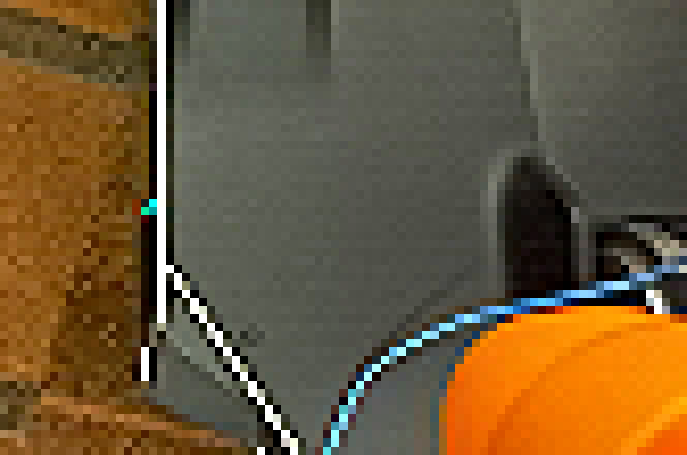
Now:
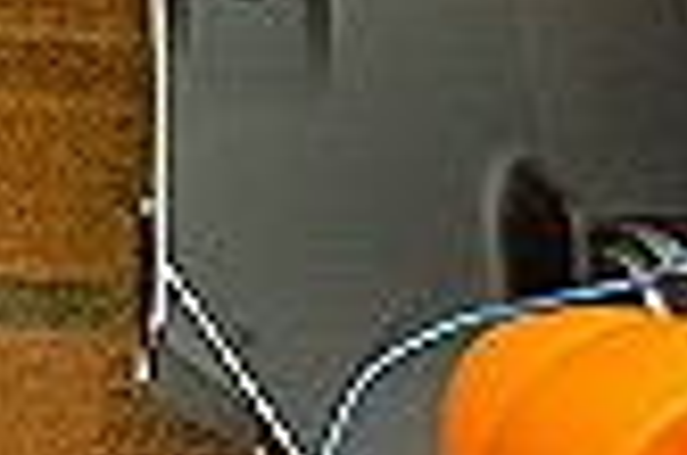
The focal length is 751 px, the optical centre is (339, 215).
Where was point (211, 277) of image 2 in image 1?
moved
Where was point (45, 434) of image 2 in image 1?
[53, 172]
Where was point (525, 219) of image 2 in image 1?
on the gripper
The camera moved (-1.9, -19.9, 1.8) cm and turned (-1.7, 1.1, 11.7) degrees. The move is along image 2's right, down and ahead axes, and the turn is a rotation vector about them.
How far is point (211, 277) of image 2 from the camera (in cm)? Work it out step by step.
In image 1: it moved, so can't triangulate
Depth ≈ 41.7 cm
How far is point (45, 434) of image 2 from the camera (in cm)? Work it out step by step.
In image 1: (53, 172)
Lens distortion: small
Without the rotation = (53, 172) rotated by (1.7, -1.1, -11.7) degrees = (31, 210)
Shift in y = 210 − 434 = -224 px
Pixels from centre = 210 − 215 = -5 px
Depth = (focal length × move down − pixels from centre × move ahead) / shift = (751 × (-19.9) − (-5) × 1.8) / (-224) = (-14944.9 − (-9)) / (-224) = -14935.9 / (-224) = 66.7 cm
